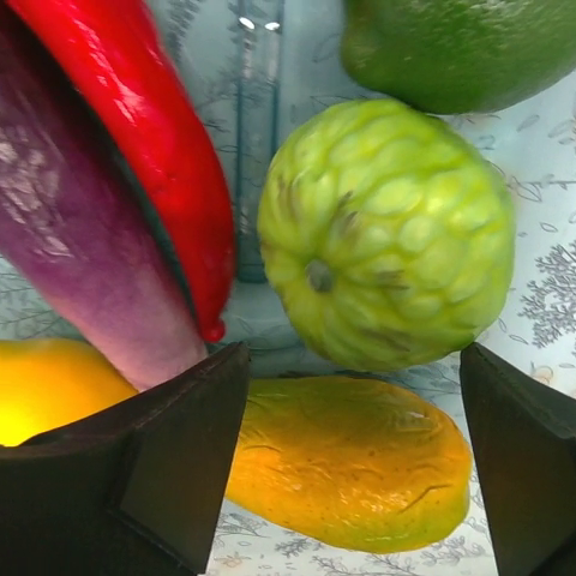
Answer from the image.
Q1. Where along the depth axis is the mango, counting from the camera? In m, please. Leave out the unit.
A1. 0.162

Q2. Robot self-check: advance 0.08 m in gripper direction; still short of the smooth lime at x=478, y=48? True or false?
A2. False.

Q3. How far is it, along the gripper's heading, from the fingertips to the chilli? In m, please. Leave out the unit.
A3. 0.036

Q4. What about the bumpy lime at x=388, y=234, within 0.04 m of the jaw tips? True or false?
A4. False.

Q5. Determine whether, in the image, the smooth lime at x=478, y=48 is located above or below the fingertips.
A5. Above.

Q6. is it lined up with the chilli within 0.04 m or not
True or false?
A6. False.

